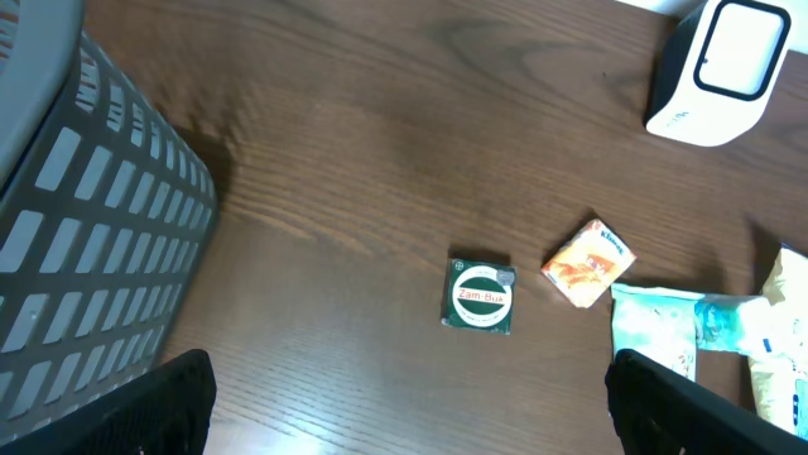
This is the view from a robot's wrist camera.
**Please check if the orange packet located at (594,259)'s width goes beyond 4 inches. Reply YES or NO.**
NO

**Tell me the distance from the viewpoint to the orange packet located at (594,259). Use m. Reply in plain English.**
The orange packet located at (594,259) sits 0.389 metres from the camera.

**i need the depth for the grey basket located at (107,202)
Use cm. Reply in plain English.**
In this image, the depth of the grey basket located at (107,202) is roughly 21.3 centimetres.

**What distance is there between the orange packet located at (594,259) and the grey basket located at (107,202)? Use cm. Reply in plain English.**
Measured point to point, the orange packet located at (594,259) and the grey basket located at (107,202) are 38.1 centimetres apart.

